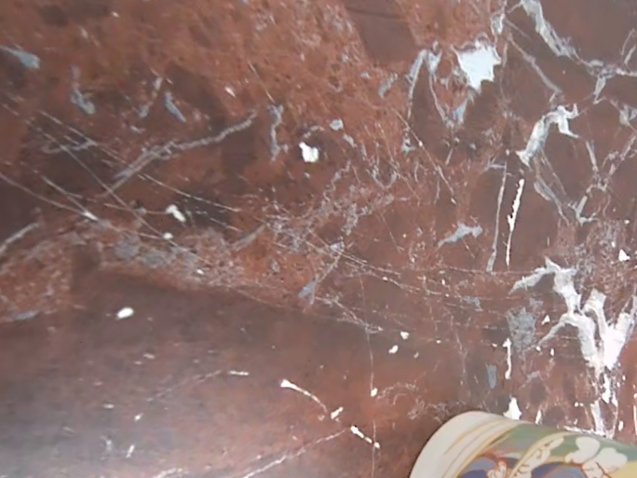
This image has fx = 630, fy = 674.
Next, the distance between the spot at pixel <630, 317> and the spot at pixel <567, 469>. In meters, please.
0.138 meters.

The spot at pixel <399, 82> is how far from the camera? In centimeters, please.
20.3 centimeters.

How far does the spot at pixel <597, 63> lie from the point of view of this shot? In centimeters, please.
26.0 centimeters.

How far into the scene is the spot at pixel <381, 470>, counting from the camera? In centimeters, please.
20.1 centimeters.

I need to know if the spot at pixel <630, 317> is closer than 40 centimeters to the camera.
Yes.

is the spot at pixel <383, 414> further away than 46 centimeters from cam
No.

